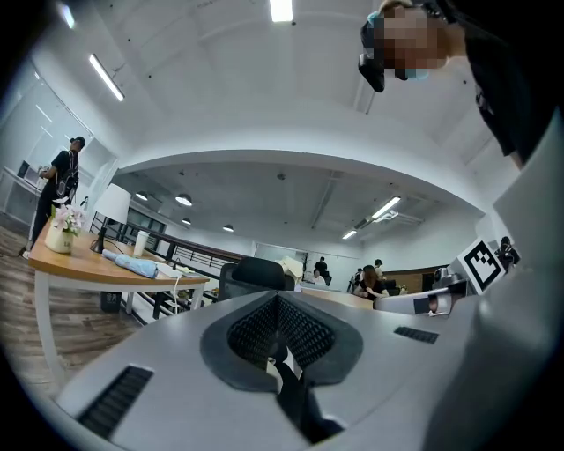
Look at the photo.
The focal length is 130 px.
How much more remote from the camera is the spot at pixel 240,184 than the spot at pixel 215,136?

2.70 m.

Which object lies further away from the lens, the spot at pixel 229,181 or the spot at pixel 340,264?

The spot at pixel 340,264.

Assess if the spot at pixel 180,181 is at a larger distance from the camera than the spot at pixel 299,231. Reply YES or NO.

NO.

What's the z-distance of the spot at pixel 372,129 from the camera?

1.42 m.

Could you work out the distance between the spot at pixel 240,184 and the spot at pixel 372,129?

3.93 m.

